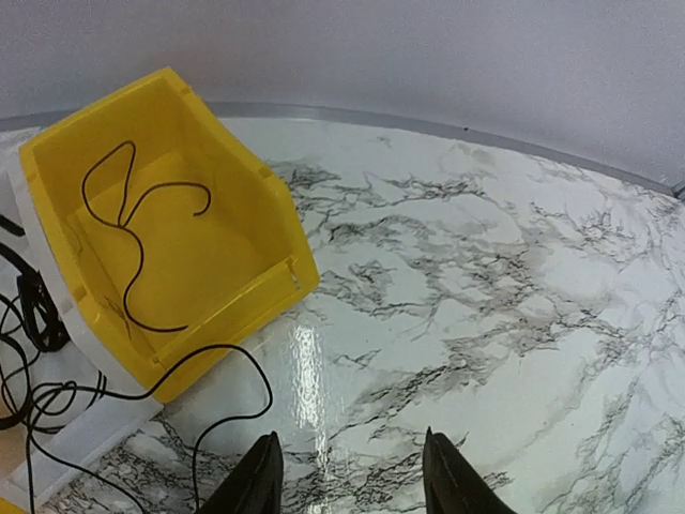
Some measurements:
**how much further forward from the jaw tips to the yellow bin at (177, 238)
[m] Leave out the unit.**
0.160

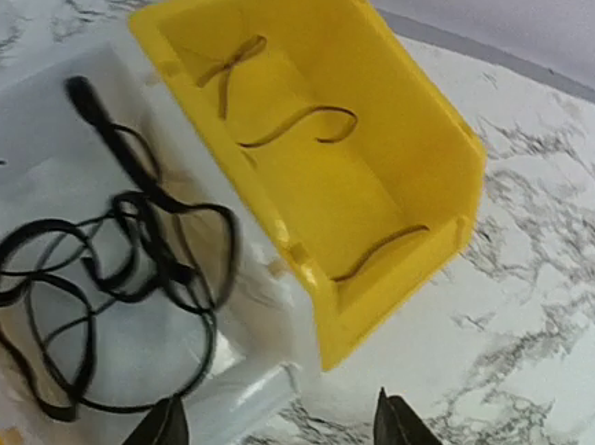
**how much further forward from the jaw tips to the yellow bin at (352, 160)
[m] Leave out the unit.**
0.197

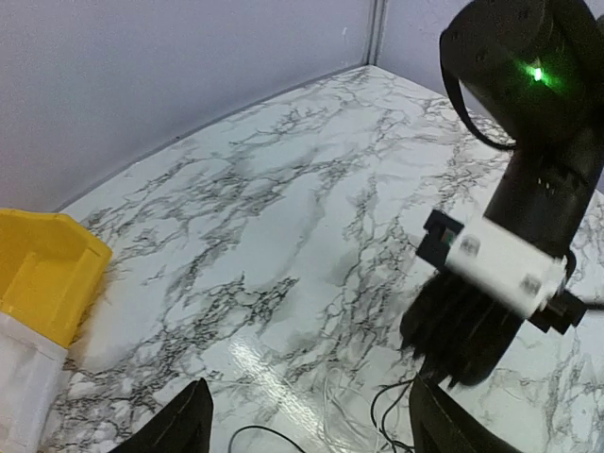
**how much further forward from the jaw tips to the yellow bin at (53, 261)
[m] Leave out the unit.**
0.208

